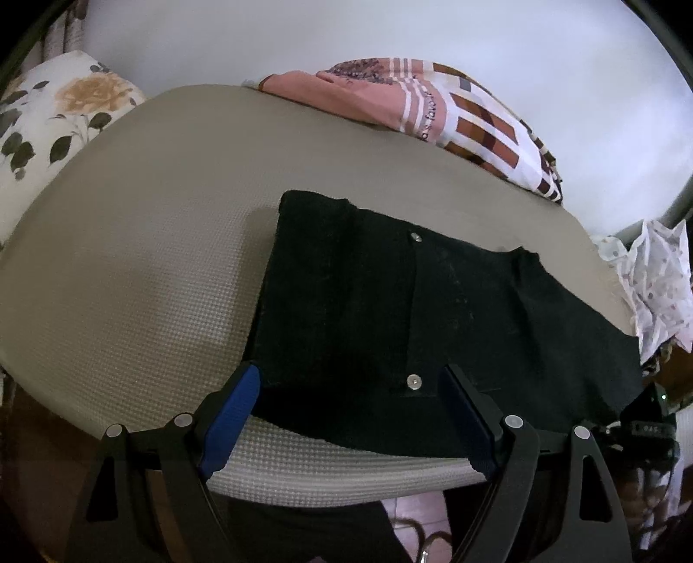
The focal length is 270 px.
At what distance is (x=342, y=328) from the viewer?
15.0cm

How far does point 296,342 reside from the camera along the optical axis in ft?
0.452

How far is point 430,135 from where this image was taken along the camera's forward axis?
0.388 metres

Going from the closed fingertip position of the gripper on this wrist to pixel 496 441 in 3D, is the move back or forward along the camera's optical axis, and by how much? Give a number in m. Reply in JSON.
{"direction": "back", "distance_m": 0.070}

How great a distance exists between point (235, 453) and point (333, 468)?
0.060m

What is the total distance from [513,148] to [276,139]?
1.472 ft

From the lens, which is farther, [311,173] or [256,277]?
[311,173]

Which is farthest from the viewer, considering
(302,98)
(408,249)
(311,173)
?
(302,98)

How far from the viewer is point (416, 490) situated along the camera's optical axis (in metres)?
0.140

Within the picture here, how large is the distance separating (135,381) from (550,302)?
40.9cm

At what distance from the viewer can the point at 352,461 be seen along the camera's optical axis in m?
0.142

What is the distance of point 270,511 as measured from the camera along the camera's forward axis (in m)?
0.115

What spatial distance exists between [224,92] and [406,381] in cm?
57.1

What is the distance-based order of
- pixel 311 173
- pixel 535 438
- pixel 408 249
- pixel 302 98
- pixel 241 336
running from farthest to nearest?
pixel 302 98
pixel 311 173
pixel 408 249
pixel 241 336
pixel 535 438

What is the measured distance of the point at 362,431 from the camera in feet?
0.440

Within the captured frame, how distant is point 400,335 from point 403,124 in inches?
14.99

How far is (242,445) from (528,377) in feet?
0.764

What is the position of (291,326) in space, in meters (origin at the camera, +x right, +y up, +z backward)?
(-0.030, -0.018, -0.140)

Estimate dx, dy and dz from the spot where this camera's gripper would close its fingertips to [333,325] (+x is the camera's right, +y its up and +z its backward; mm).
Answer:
(-7, 16, -18)

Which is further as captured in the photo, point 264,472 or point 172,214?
point 172,214

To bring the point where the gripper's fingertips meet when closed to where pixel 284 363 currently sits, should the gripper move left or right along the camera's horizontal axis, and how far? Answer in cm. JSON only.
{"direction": "left", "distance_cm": 3.2}

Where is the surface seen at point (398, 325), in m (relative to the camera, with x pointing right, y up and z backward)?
(0.032, -0.020, -0.164)

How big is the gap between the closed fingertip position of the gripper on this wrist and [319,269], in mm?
59

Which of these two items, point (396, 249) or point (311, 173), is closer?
point (396, 249)

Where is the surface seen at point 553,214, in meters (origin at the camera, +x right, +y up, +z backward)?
(0.500, 0.189, -0.484)

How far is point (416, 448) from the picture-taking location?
0.447 ft

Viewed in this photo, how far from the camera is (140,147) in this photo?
234 millimetres
